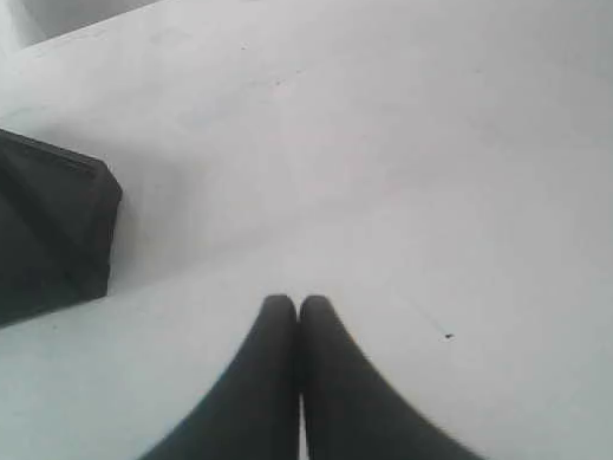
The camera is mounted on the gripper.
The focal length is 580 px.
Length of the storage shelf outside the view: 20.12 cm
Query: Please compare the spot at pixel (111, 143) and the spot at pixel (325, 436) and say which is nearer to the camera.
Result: The spot at pixel (325, 436) is in front.
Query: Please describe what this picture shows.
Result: The picture shows a mostly bare, pale surface with a dark, box-like object at the left edge, a small dark speck toward the lower right, and a pair of dark gripper fingers at the bottom.
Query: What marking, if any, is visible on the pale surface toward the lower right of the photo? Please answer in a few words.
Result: A small dark speck
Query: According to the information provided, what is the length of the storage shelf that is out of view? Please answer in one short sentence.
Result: The storage shelf is 20.12 cm long.
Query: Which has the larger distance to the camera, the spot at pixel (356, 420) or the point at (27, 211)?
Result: I think the point at (27, 211).
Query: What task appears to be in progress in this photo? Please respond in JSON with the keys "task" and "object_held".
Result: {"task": "unclear; the gripper is positioned over a mostly bare surface", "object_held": null}
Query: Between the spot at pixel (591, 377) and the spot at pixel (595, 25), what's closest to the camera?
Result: The spot at pixel (591, 377), by the look of it.
